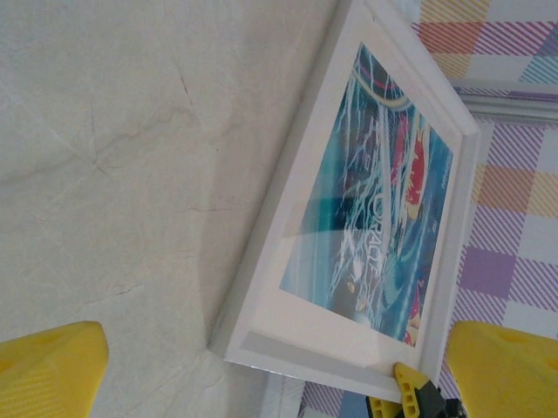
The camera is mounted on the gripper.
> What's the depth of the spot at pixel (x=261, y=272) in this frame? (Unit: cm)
28.7 centimeters from the camera.
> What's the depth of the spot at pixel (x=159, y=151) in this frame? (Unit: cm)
17.8 centimeters from the camera.
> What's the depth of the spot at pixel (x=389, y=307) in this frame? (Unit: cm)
42.0 centimeters from the camera.
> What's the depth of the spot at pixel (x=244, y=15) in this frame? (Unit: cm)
22.4 centimeters from the camera.
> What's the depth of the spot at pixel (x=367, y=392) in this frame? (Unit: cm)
36.7 centimeters from the camera.
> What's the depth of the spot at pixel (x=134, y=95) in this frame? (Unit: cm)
15.6 centimeters from the camera.
